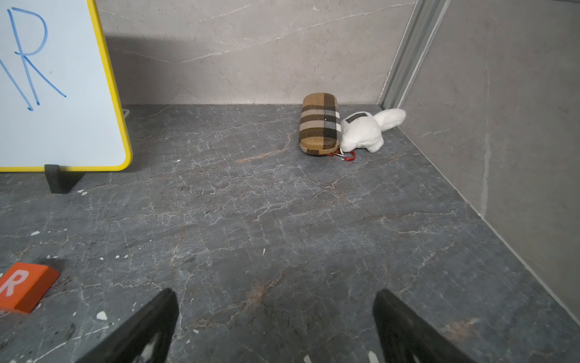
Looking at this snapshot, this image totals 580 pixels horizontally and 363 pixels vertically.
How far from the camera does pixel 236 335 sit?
0.154m

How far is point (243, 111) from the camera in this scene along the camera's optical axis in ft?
1.253

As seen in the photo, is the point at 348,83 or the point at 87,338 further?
the point at 348,83

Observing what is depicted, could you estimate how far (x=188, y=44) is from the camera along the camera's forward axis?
0.363 metres

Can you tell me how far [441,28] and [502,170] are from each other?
24.6 cm

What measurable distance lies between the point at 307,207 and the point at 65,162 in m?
0.281

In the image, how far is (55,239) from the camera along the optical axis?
19.8 centimetres

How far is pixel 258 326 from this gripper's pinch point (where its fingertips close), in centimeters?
8.6

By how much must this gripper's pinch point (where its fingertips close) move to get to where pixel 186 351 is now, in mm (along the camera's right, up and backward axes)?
(-68, -64, -51)

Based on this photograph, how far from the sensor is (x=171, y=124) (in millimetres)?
342

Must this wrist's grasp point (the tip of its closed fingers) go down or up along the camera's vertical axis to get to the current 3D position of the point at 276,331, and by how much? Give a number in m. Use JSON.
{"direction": "down", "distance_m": 0.057}

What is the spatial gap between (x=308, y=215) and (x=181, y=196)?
0.151 metres

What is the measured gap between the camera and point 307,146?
0.923 feet

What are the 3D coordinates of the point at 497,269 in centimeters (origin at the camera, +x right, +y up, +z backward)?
(21.5, -8.0, -20.0)

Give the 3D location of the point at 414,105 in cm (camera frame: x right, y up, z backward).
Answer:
(27.6, 14.5, -41.3)

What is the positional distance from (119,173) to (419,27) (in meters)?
0.543

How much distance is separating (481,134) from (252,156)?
0.344 meters

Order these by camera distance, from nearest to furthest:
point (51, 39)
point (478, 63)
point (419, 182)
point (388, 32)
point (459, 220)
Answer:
point (51, 39) < point (459, 220) < point (419, 182) < point (478, 63) < point (388, 32)

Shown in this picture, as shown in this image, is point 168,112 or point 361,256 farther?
point 168,112

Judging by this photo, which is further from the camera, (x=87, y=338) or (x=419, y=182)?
(x=419, y=182)

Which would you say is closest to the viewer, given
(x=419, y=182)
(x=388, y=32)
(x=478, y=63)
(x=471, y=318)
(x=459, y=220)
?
(x=471, y=318)

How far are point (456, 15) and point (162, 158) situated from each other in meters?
0.507

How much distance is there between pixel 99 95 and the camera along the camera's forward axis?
0.686ft

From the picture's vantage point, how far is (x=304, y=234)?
0.707ft

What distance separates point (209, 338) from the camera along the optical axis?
15.2 cm

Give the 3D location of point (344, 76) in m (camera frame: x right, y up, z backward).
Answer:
(0.137, 0.206, -0.426)

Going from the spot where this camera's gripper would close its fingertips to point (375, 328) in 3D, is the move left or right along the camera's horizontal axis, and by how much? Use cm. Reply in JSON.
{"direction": "right", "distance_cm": 7.6}
